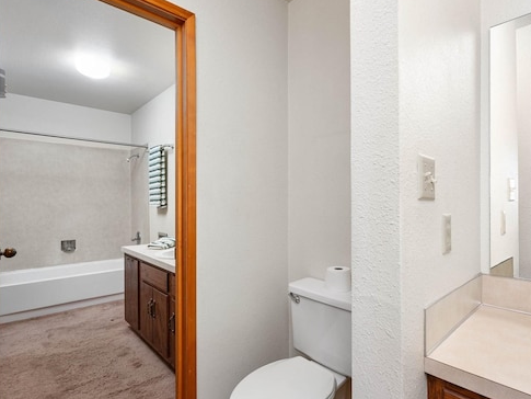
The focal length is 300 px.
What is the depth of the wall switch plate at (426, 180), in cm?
78.2
